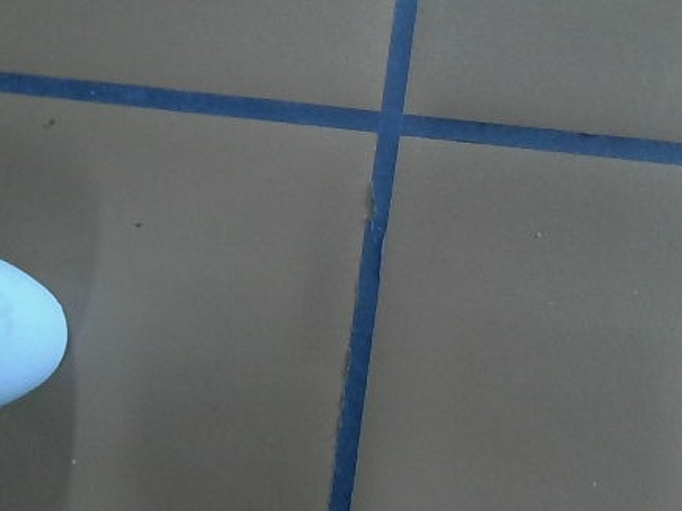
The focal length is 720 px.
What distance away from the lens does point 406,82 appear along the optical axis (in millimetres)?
338

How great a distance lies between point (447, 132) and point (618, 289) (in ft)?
0.343

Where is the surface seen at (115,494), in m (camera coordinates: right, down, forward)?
(-0.102, 0.109, 0.330)

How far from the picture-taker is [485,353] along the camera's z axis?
318 millimetres

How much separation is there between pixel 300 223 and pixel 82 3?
5.90 inches

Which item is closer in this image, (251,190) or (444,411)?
(444,411)

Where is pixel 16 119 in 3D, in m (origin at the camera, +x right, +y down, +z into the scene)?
(-0.153, -0.064, 0.358)

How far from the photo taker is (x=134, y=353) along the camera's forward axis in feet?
1.108

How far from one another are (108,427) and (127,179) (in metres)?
0.115

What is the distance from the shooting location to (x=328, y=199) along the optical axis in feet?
1.101

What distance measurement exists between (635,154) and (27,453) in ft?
1.011

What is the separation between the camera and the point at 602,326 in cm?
31.4

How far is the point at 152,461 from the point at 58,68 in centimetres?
19.0

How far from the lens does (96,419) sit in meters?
0.336

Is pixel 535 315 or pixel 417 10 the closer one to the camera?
pixel 535 315

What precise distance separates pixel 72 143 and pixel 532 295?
225mm

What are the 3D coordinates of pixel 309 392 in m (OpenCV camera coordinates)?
(-0.014, 0.062, 0.326)

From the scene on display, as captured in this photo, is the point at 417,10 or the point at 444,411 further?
the point at 417,10

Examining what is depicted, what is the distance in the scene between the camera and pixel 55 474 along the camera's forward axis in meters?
0.335

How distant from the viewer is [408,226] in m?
0.330

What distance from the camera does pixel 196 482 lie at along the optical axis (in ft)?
1.072
